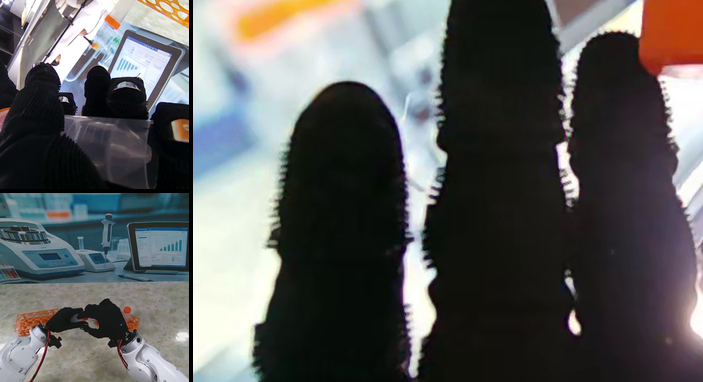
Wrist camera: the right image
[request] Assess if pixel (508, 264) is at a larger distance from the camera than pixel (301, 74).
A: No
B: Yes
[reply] A
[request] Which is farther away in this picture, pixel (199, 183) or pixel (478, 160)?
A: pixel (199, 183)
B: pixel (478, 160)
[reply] A
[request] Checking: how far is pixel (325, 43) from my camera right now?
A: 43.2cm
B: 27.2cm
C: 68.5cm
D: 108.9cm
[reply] C
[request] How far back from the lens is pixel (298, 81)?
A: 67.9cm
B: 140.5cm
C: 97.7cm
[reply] A
